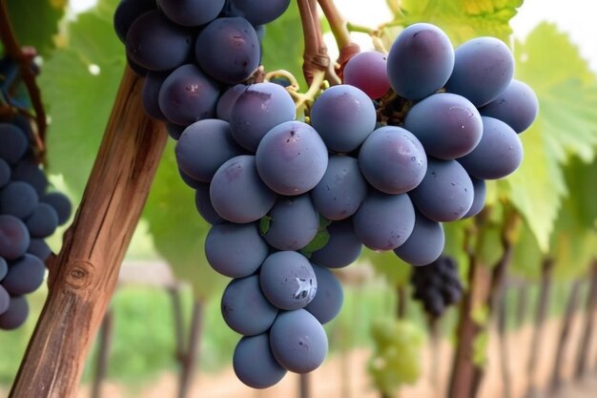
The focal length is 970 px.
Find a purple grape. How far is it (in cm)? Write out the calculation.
Position in the image: (445, 125)
Edge pixels: (407, 114), (480, 136)
Apparent size = √((480 − 407)² + (136 − 114)²) = 76 px
Physical size ≈ 2.2 cm
Distance = focal length × physical size ÷ apparent size = 970 × 2.2 ÷ 76 = 28.1 cm
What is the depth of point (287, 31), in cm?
41.8
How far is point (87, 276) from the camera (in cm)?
31.8
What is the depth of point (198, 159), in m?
0.292
